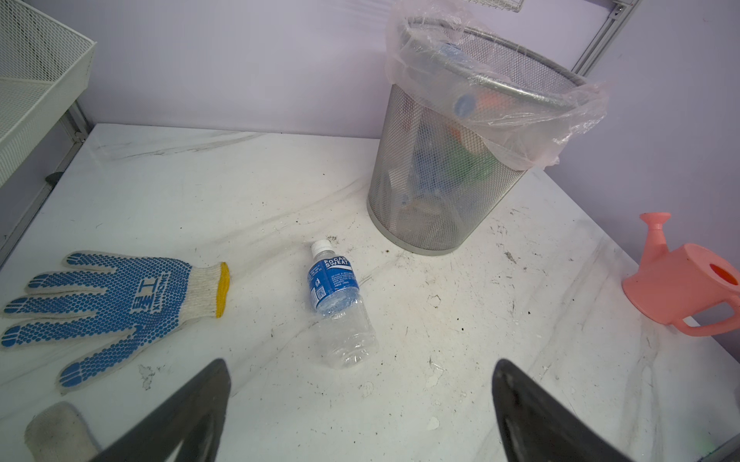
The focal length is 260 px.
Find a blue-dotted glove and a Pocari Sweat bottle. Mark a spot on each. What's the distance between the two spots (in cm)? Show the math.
Blue-dotted glove: at (132, 295), depth ≈ 32.2 cm
Pocari Sweat bottle: at (335, 275), depth ≈ 33.4 cm
Difference in the image plane ≈ 25.1 cm
Depth difference = 33.4 - 32.2 = 1.2 cm
Total distance = √(difference in the image plane² + depth difference²) = √(25.1² + 1.2²) = 25.1 cm
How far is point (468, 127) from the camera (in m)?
0.293
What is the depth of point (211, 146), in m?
0.536
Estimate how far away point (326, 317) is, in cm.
35.6
